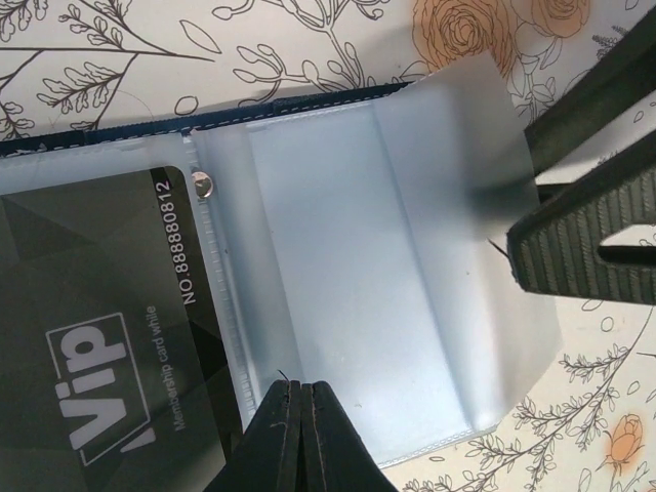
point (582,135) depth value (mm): 118
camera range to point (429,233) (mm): 117
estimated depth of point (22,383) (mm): 83
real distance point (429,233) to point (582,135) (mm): 46
